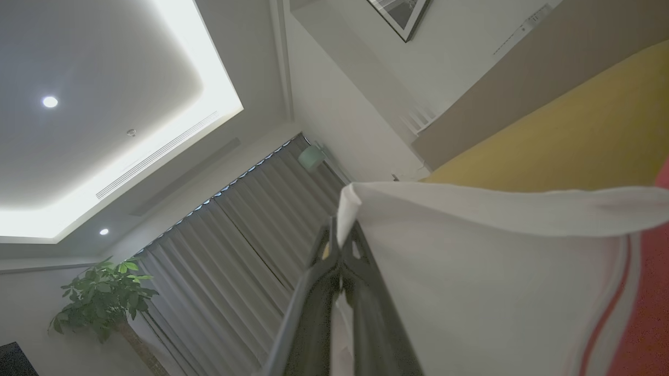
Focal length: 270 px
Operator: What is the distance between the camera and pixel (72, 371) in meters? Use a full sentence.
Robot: From the viewpoint of this photo, pixel (72, 371) is 1.93 m away.
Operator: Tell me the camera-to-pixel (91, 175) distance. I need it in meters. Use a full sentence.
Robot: The distance from the camera to pixel (91, 175) is 2.36 m.
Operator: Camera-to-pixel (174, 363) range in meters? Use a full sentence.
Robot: The camera sees pixel (174, 363) at a depth of 3.02 m.
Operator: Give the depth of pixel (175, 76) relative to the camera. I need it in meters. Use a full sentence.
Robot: In this image, the depth of pixel (175, 76) is roughly 2.17 m.
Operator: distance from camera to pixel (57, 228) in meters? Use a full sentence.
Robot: From the viewpoint of this photo, pixel (57, 228) is 2.34 m away.
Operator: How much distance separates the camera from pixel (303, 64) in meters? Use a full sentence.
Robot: From the viewpoint of this photo, pixel (303, 64) is 2.33 m away.
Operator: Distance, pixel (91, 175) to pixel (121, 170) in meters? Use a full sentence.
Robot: The 3D distance between pixel (91, 175) and pixel (121, 170) comes to 0.25 m.
